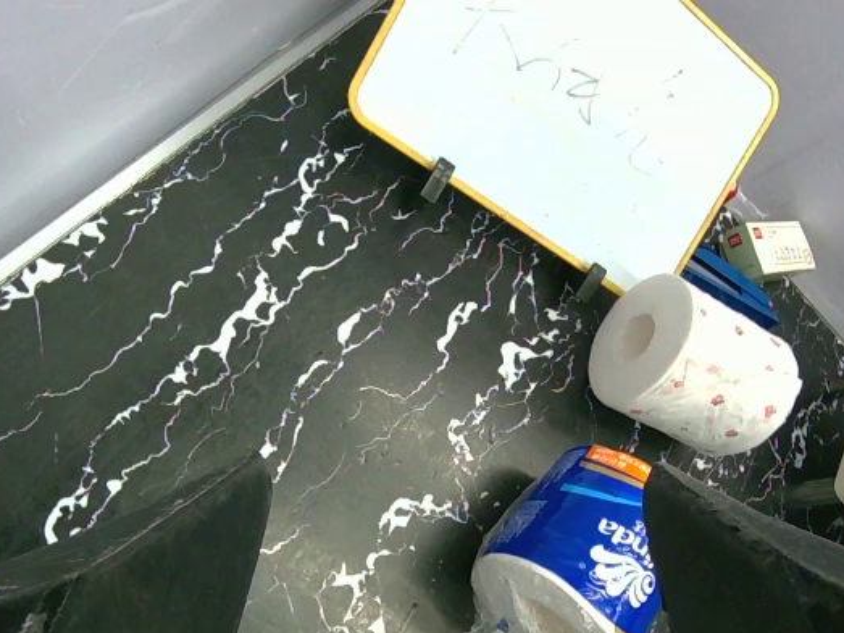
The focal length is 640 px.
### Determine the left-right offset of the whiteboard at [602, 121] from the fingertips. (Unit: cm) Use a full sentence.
To be in line with the whiteboard at [602, 121], the fingertips should slide 10.7 cm to the right.

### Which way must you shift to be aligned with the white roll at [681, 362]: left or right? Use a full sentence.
The white roll at [681, 362] is positioned to the gripper's right.

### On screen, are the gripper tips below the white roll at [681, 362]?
Yes.

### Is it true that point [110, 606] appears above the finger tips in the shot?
No.

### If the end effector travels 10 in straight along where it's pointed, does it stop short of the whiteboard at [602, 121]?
Yes

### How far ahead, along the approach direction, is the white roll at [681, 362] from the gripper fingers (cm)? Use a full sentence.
For the fingertips to be even with the white roll at [681, 362], the arm must advance 21.0 cm.

